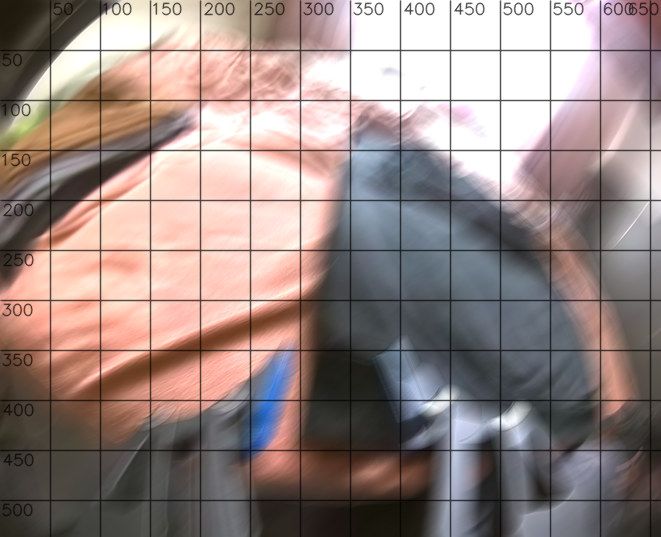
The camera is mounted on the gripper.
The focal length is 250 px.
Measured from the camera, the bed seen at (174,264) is 15 centimetres away.
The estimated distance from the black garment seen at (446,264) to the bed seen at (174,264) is 25 centimetres.
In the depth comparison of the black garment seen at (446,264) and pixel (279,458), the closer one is pixel (279,458).
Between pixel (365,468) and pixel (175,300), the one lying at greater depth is pixel (175,300).
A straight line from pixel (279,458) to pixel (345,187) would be 25 centimetres long.
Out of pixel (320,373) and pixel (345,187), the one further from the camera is pixel (345,187).
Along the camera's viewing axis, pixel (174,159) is 23 centimetres out.
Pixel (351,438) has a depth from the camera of 11 centimetres.
